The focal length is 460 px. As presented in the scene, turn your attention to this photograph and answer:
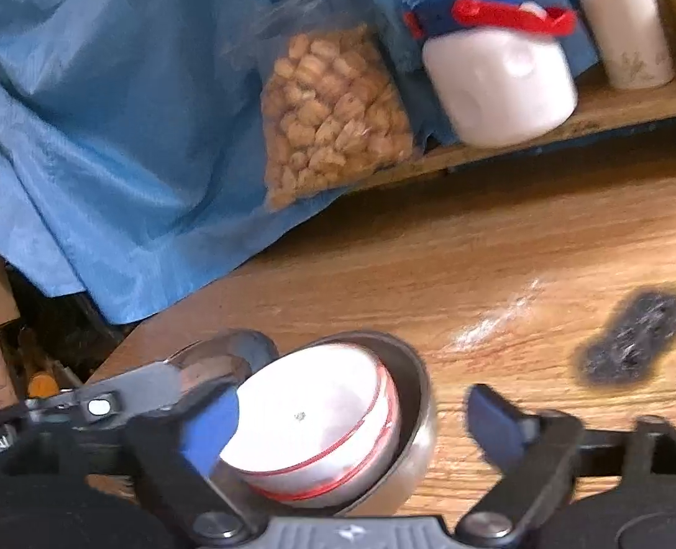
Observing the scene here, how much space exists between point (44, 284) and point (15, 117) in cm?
23.2

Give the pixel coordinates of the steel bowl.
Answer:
(413,408)

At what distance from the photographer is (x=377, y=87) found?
0.398 metres

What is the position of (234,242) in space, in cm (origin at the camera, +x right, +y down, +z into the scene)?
(-13.3, -4.1, 58.2)

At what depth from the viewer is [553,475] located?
0.066 metres

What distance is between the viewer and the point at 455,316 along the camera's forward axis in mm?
311

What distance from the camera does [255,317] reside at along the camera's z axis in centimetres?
46.2

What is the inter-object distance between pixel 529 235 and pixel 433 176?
0.725 ft

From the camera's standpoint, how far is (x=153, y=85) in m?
0.489

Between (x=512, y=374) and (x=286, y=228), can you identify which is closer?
(x=512, y=374)

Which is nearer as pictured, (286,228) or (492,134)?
(492,134)

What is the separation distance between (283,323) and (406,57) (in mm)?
270

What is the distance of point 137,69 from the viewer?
471 millimetres

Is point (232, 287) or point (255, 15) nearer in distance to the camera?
point (255, 15)

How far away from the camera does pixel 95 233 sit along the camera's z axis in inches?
22.42

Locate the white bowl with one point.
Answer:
(310,420)

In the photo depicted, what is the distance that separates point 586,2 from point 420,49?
157 millimetres

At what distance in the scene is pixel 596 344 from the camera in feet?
0.735

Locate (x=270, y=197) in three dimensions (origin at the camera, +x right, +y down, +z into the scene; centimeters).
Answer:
(-7.0, -8.0, 47.2)
